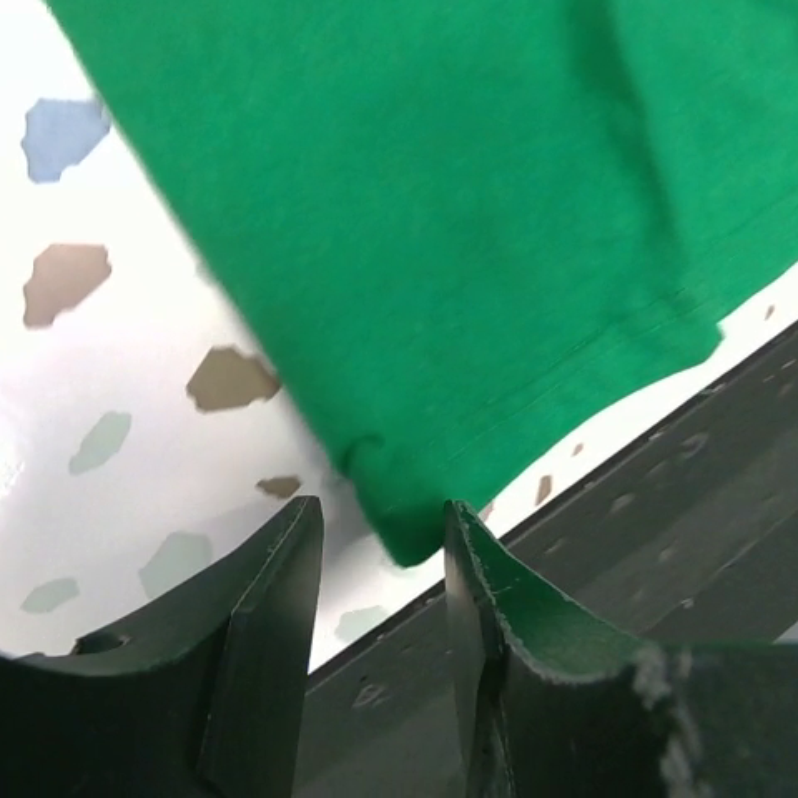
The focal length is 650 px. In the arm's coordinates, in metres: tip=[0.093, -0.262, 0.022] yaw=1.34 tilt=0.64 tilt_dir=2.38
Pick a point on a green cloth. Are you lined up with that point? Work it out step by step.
Green cloth: pixel (481, 216)
Going straight down, the gripper lands at: (365, 490)
Error right in the picture ~ 0.028 m
Error up in the picture ~ 0.065 m
Picture right, in the arm's axes = (cos(yaw), sin(yaw)) = (cos(1.34), sin(1.34)) = (0.229, 0.973)
Picture up, in the arm's axes = (-sin(yaw), cos(yaw)) = (-0.973, 0.229)
Move = error right * picture right + error up * picture up = 0.028 * (0.229, 0.973) + 0.065 * (-0.973, 0.229) = (-0.057, 0.042) m
Goal = tip + move = (0.093, -0.262) + (-0.057, 0.042) = (0.036, -0.220) m
Length of the move = sqrt((-0.057)**2 + 0.042**2) = 0.071 m
Lined up (within 0.02 m)? 0.071 >= 0.02, so no
